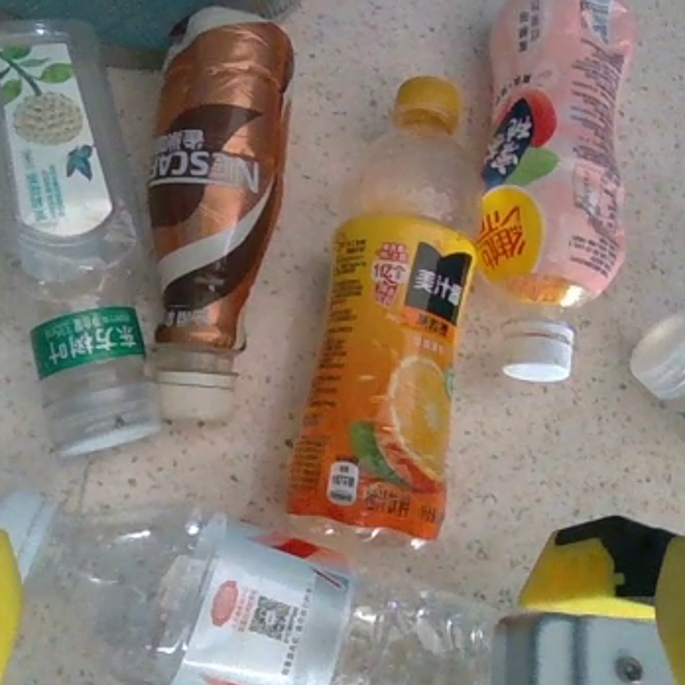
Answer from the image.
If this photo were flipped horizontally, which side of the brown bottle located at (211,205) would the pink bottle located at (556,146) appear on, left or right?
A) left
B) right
A

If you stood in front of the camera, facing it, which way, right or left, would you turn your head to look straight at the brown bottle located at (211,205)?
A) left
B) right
B

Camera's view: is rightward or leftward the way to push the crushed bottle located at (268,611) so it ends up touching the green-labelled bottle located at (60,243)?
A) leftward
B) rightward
A

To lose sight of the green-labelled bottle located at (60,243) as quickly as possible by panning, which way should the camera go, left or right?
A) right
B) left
A

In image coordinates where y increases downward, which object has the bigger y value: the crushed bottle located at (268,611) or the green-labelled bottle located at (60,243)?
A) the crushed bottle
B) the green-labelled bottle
A

